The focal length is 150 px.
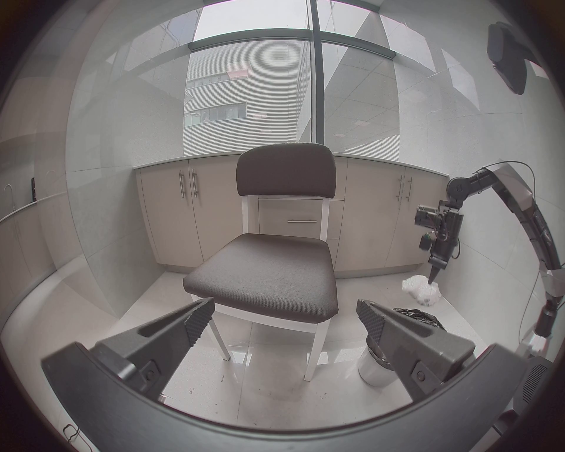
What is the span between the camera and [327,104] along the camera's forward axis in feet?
3.301

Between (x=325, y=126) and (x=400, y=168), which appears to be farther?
(x=325, y=126)

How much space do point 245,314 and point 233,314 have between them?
1.44 inches

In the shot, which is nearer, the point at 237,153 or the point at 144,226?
the point at 237,153

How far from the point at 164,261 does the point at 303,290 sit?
1.068m

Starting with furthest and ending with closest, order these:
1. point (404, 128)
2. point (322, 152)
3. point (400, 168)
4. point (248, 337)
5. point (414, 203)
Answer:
1. point (404, 128)
2. point (414, 203)
3. point (400, 168)
4. point (248, 337)
5. point (322, 152)

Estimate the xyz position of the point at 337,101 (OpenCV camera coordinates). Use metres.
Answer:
(0.448, -1.015, 0.999)

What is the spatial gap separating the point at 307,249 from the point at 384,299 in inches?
28.79

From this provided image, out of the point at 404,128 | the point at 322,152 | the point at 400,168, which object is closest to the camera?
the point at 322,152

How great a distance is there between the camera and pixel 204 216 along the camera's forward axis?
2.578ft

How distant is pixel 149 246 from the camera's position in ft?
2.739

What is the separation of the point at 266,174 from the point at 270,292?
16.77 inches

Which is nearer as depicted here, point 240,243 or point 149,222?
point 240,243

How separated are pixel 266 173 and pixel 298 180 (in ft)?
0.410

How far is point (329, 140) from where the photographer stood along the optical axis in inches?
43.58

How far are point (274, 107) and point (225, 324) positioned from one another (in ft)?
4.976

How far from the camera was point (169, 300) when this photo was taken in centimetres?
73.7

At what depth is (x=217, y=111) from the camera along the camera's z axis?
1.044 meters

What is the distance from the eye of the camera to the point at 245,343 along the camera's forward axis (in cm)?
56.7

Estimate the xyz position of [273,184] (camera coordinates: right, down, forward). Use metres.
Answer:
(-0.036, -0.158, 0.570)

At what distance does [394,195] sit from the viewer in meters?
0.751

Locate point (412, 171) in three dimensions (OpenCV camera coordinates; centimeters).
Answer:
(76.2, -31.7, 70.0)

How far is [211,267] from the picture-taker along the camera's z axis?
376 millimetres
